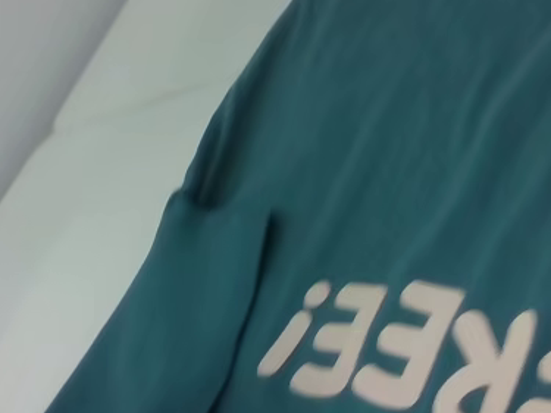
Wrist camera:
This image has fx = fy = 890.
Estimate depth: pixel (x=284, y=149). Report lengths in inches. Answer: 20.6 in
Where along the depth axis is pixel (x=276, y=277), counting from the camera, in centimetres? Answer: 45.2 cm
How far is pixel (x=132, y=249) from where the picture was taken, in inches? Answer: 23.6 in
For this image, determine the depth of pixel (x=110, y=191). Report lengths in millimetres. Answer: 690 mm
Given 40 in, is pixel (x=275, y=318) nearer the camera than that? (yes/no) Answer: yes
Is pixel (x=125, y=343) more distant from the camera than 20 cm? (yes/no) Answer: yes
